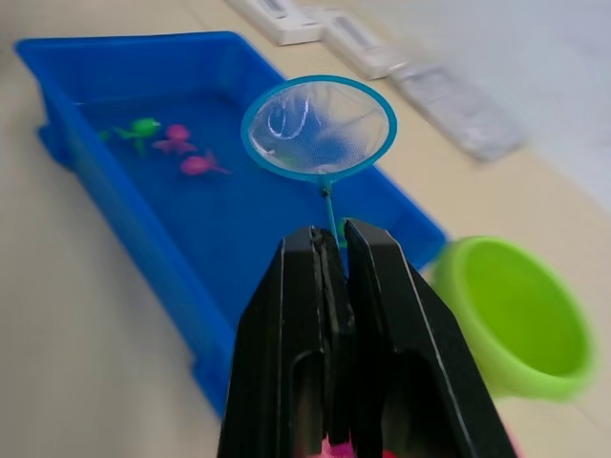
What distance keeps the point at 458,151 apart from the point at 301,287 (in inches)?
21.34

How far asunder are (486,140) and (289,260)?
581mm

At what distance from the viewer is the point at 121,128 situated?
318mm

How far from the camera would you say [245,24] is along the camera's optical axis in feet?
1.94

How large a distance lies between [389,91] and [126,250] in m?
0.48

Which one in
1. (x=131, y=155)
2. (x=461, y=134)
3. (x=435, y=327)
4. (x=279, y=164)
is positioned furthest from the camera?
(x=461, y=134)

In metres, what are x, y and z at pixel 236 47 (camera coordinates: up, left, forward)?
(0.174, 0.067, 0.358)

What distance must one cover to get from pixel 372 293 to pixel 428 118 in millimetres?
571

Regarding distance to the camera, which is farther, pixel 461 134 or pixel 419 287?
pixel 461 134

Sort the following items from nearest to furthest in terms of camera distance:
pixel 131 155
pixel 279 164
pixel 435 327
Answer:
pixel 435 327
pixel 279 164
pixel 131 155

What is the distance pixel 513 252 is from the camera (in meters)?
0.26

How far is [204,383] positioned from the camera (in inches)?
8.93

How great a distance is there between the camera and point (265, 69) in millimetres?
344

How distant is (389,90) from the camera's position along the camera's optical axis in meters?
0.60

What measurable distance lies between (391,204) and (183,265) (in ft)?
0.60

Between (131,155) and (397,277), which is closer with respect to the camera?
(397,277)

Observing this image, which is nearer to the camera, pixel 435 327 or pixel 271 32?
pixel 435 327

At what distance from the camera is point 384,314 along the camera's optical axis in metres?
0.06

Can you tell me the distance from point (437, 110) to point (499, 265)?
1.239 feet

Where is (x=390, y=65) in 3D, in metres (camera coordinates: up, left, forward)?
(0.271, -0.142, 0.620)

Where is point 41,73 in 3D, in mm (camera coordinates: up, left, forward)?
(103, 177, 246)

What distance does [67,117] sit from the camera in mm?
239

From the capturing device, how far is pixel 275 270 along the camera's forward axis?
70 millimetres
